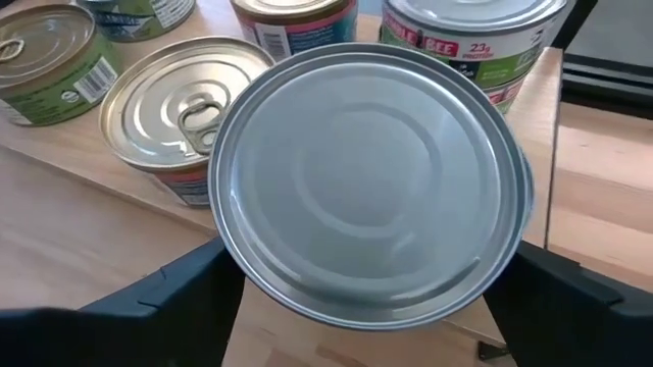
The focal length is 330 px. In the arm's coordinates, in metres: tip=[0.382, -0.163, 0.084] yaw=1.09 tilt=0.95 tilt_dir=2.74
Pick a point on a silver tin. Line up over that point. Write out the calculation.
Silver tin: pixel (372, 184)
Going straight down, the gripper lands at: (363, 240)
Gap right in the picture ≈ 0.004 m
Gap up in the picture ≈ 0.002 m
Picture right, in the arm's axes = (cos(yaw), sin(yaw)) = (cos(1.09), sin(1.09)) = (0.462, 0.887)
Picture up, in the arm's axes = (-sin(yaw), cos(yaw)) = (-0.887, 0.462)
Move = gap right × picture right + gap up × picture up = 0.004 × (0.462, 0.887) + 0.002 × (-0.887, 0.462) = (0.000, 0.004) m
Goal = tip + move = (0.382, -0.163) + (0.000, 0.004) = (0.382, -0.159) m
Distance to move = √(0.000² + 0.004²) = 0.004 m
Lined up already (within 0.02 m)? 0.004 < 0.02, so yes
